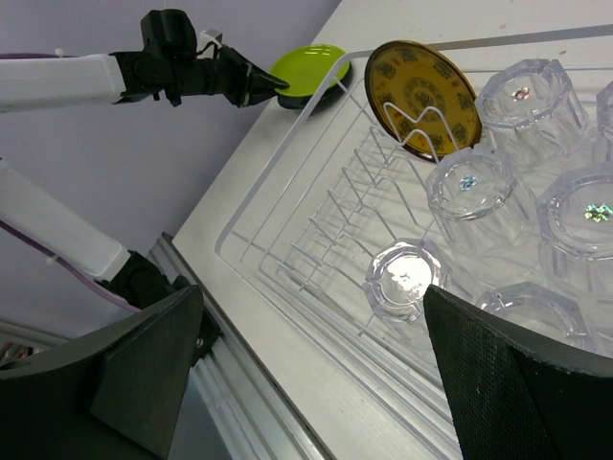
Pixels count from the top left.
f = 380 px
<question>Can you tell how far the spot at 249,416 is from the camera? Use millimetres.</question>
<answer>Around 440 mm.</answer>
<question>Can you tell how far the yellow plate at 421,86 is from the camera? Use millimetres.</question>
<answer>Around 380 mm.</answer>
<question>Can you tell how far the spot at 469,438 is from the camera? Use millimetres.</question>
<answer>Around 107 mm.</answer>
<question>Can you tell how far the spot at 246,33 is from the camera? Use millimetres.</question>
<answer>Around 788 mm.</answer>
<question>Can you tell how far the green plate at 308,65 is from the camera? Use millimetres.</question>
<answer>Around 698 mm.</answer>
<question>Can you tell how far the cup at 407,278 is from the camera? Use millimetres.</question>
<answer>Around 269 mm.</answer>
